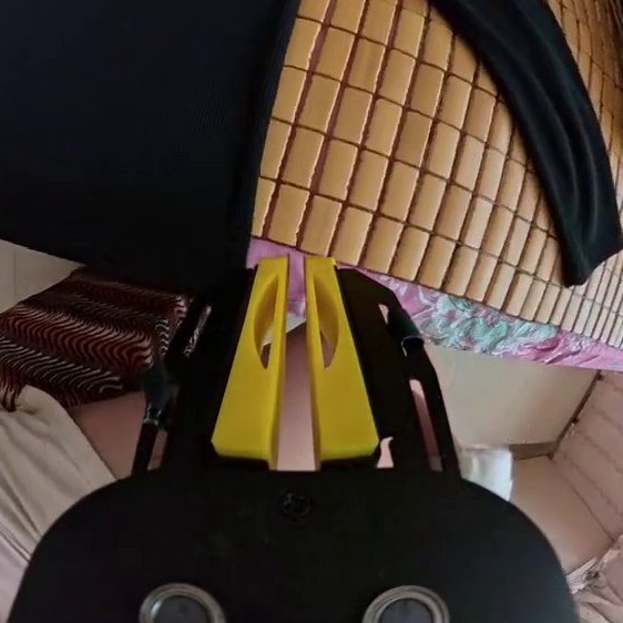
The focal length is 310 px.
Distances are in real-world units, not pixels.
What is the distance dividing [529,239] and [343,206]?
0.574 ft

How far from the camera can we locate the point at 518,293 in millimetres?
251

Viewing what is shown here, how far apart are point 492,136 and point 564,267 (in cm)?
15.4

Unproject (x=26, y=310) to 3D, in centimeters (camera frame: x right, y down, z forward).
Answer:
(-46.7, 2.1, 38.2)

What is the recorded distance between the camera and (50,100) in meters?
0.140

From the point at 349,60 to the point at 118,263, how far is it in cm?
22.8

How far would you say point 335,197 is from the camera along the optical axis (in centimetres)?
20.0

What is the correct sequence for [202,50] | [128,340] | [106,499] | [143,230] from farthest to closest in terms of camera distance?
[128,340] → [143,230] → [202,50] → [106,499]

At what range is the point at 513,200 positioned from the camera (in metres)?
0.217

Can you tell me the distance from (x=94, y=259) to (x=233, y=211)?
0.124 metres

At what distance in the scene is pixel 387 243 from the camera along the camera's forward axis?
0.710 feet

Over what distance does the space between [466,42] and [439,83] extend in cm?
4.9

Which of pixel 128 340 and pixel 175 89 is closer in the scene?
pixel 175 89

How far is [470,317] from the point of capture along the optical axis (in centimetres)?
26.3

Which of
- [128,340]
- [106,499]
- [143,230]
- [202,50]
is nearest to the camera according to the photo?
[106,499]

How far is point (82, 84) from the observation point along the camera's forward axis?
0.141 meters

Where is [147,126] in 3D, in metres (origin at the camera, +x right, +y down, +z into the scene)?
(-0.110, -0.119, 0.164)

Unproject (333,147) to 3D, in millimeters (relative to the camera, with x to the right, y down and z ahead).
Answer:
(15, -108, 188)

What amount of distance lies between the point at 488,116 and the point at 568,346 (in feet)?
0.920

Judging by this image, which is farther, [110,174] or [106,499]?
[110,174]

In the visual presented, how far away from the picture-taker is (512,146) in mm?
199

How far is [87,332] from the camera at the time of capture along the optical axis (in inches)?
15.18
